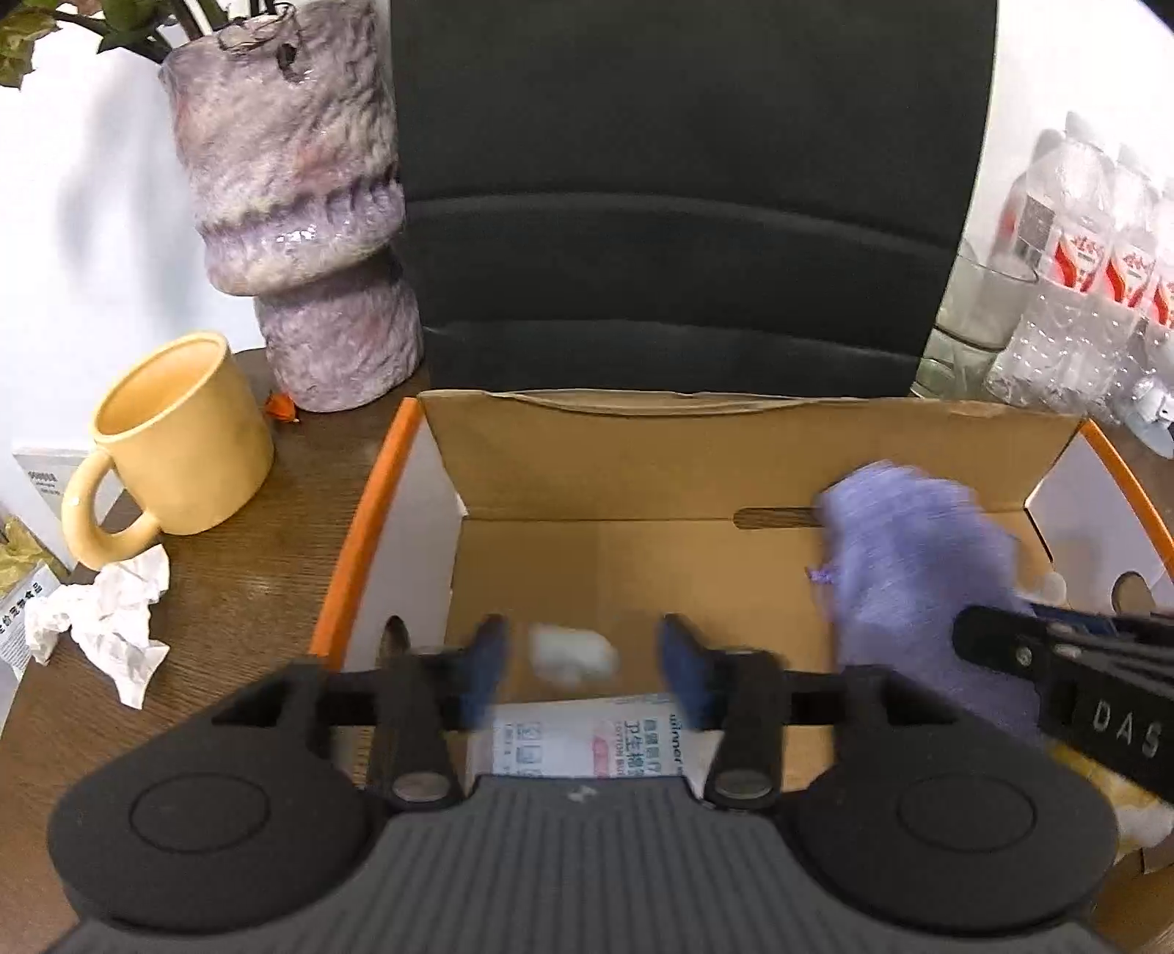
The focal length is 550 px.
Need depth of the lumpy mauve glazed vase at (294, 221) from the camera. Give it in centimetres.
21.7 cm, roughly.
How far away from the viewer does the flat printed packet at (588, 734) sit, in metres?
The depth is 0.138 m.
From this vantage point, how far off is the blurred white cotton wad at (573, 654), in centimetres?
It's roughly 20.6 cm from the lens.
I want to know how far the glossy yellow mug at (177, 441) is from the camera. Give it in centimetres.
That's 21.3 cm.
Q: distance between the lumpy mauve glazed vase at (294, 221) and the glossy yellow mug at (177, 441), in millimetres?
The distance is about 122 mm.
